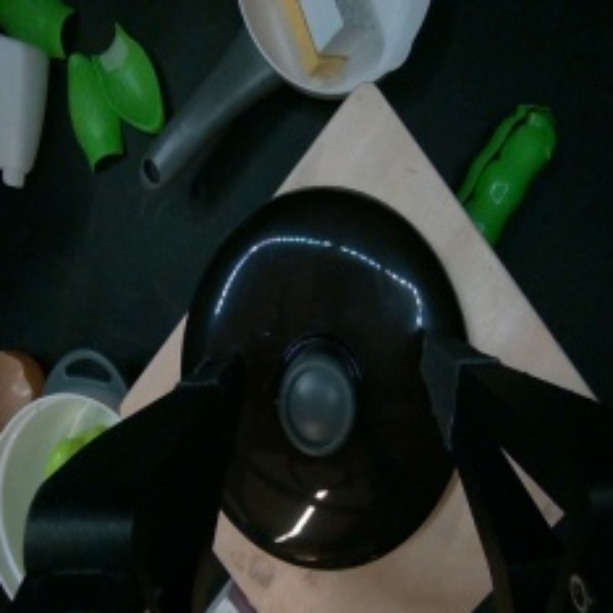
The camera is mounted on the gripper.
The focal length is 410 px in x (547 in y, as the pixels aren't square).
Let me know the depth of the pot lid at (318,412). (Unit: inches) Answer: 5.4 inches, roughly.
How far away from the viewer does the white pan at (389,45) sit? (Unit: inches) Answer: That's 9.7 inches.
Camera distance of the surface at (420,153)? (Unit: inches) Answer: Its depth is about 6.3 inches.
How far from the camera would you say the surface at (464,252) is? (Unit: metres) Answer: That's 0.160 metres.
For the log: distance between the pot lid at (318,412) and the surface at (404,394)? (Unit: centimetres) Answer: Just about 3.4 centimetres.
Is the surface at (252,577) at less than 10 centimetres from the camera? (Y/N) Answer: N
